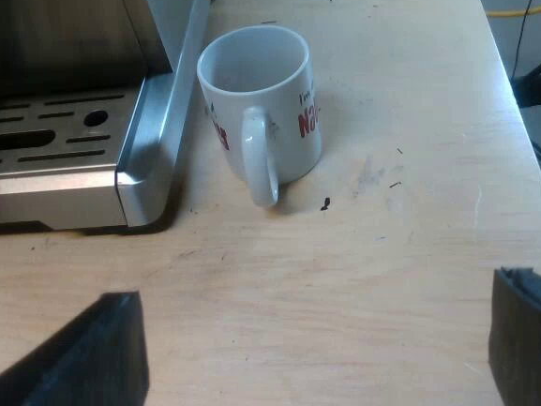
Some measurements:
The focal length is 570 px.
The espresso machine at 101,33 needs to end up where the white mug at 255,70 is; how far left/right, up/down and forward/back should it go by the camera's axes? (in centimeters) A rough figure will do. Use signs: + is left and up and forward.
(-12, -3, 0)

Can you tell me if the white mug is too wide for a gripper that opens to 15 centimetres?
No.

